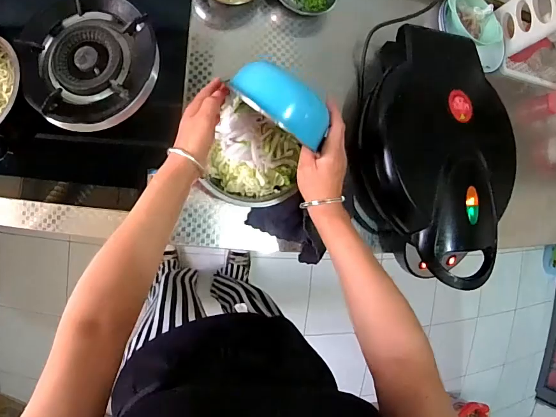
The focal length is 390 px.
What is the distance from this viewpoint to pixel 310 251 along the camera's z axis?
0.653m

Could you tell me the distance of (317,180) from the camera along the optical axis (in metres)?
0.502

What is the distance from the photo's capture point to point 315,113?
484 mm

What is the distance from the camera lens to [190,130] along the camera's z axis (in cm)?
44.5

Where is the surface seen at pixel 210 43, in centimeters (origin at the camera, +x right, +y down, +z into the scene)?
(-11.2, -29.2, 64.6)

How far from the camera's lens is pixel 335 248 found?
485 millimetres

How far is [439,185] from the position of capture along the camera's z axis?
1.946 feet

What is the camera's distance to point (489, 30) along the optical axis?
71.1 cm

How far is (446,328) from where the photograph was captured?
164.6 centimetres

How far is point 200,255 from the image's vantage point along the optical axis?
134.8 centimetres
